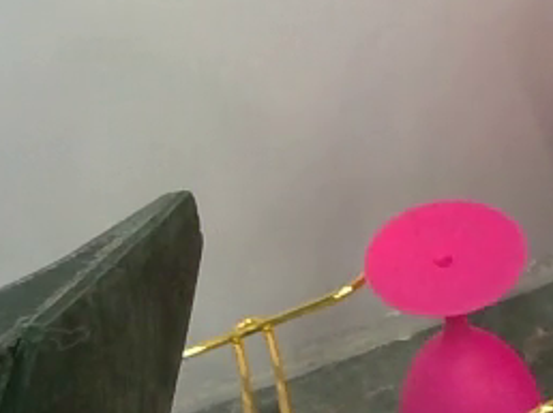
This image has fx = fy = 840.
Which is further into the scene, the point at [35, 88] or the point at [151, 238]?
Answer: the point at [35, 88]
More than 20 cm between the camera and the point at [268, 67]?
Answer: yes
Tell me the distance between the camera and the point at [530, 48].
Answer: around 55.9 cm
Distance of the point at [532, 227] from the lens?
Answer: around 66.4 cm
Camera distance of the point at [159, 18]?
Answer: around 49.6 cm
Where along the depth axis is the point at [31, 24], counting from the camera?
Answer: around 48.6 cm
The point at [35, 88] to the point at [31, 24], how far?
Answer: around 4.1 cm
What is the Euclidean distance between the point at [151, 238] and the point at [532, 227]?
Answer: around 58.2 cm
